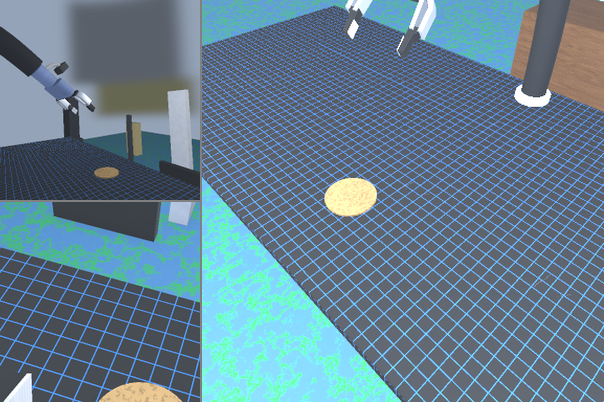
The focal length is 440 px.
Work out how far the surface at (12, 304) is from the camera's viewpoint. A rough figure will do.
52 centimetres

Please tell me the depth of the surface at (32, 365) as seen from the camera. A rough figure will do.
47 centimetres

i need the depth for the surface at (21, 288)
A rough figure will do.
54 centimetres

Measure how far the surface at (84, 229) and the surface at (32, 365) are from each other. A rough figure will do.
150 centimetres

